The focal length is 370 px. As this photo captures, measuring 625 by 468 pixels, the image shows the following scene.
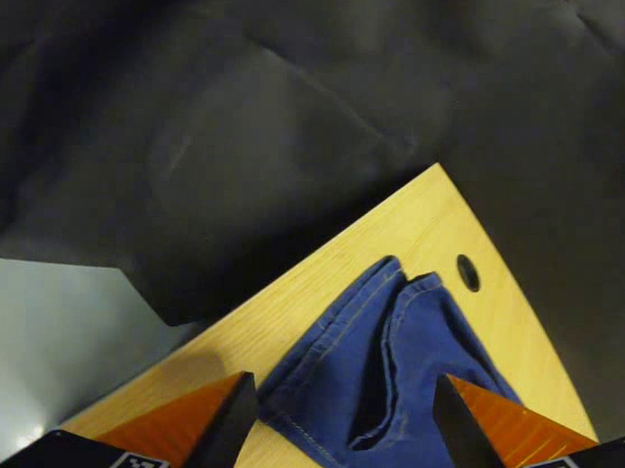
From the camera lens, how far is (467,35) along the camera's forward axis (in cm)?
11.8

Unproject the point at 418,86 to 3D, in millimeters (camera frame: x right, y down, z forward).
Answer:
(46, -75, 143)

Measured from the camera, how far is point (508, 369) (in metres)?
0.127

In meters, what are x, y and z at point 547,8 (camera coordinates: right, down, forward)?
(0.090, -0.103, 0.093)

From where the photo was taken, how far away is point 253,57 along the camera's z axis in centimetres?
14.7

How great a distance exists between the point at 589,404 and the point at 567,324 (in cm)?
8.4

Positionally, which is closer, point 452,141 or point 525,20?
point 525,20

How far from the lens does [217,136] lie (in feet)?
0.565

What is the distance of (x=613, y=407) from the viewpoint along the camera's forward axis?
143mm

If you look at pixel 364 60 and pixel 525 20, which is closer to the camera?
pixel 525 20

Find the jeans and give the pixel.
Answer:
(373, 384)

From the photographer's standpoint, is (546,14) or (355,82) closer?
(546,14)

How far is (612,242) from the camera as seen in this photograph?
0.390 ft

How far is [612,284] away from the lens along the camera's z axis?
12.5 centimetres

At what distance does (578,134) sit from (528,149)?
0.081 feet

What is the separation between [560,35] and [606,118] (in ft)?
0.142

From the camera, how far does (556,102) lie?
0.114 m

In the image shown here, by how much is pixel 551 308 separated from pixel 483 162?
95 millimetres
